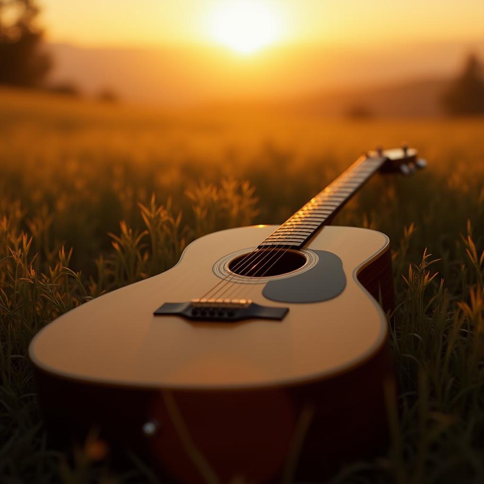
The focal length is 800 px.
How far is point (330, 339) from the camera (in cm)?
91.4
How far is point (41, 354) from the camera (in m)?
0.938
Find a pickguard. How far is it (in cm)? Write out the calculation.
Pixel: (310, 282)
Opposite edges: (266, 298), (343, 271)
Apparent size = sqrt((343 - 266)^2 + (298 - 271)^2) = 82 px
Physical size: about 10.7 cm
Distance = focal length * physical size / apparent size = 800 * 10.7 / 82 = 104.4 cm
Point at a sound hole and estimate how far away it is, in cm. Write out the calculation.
Pixel: (267, 263)
Opposite edges: (228, 267), (305, 258)
Apparent size = sqrt((305 - 228)^2 + (267 - 258)^2) = 78 px
Physical size: about 11.5 cm
Distance = focal length * physical size / apparent size = 800 * 11.5 / 78 = 117.9 cm
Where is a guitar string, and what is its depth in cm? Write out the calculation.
Pixel: (269, 247)
Opposite edges: (202, 297), (366, 159)
Apparent size = sqrt((366 - 202)^2 + (297 - 159)^2) = 214 px
Physical size: about 32.2 cm
Distance = focal length * physical size / apparent size = 800 * 32.2 / 214 = 120.4 cm
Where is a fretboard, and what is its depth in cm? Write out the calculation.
Pixel: (323, 205)
Opposite edges: (259, 247), (381, 156)
Apparent size = sqrt((381 - 259)^2 + (247 - 156)^2) = 152 px
Physical size: about 26.0 cm
Distance = focal length * physical size / apparent size = 800 * 26.0 / 152 = 136.8 cm
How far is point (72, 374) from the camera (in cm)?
89.5
